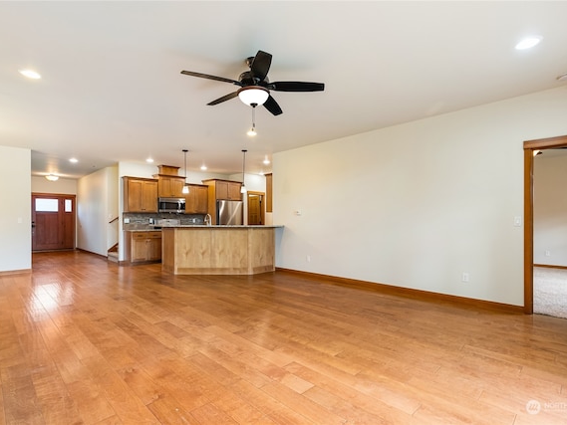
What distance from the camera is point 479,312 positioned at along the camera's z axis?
3.68 metres

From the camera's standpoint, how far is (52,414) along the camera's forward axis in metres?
1.74

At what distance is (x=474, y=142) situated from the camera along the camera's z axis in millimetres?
3991

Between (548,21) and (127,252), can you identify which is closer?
(548,21)

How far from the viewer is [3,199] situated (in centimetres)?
590

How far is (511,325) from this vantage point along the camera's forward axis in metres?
3.20

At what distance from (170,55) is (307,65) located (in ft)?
4.27

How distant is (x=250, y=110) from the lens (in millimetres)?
4035

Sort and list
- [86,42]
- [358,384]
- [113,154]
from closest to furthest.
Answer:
[358,384]
[86,42]
[113,154]

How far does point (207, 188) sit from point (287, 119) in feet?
17.5

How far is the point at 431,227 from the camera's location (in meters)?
4.37

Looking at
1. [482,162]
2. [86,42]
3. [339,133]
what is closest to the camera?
[86,42]

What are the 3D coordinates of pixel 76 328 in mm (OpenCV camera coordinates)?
(-2196, 1234, 3033)

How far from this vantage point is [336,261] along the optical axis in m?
5.51

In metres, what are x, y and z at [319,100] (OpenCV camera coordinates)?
(0.46, -1.45, 3.72)

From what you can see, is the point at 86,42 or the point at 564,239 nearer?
the point at 86,42

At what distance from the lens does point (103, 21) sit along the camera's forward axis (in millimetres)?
2206

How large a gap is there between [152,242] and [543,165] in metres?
10.3

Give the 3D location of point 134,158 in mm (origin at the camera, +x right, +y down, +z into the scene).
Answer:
(-3778, -1359, 7247)

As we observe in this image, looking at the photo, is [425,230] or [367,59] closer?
[367,59]

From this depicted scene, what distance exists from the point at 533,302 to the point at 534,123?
92.1 inches

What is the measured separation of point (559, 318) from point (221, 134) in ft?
17.8

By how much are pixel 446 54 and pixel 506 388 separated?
280 centimetres
